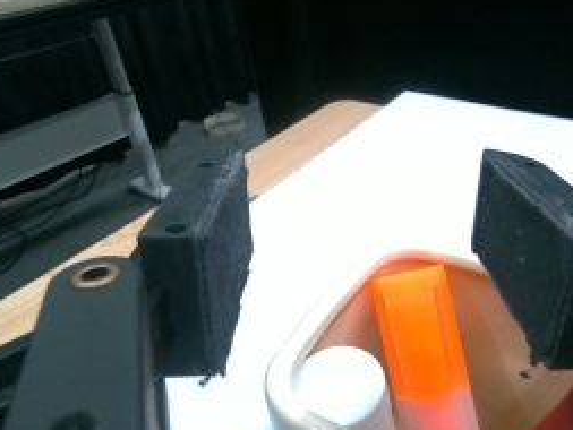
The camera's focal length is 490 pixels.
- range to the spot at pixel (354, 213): 14.8 inches
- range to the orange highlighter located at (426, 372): 5.6 inches
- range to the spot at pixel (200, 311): 3.2 inches
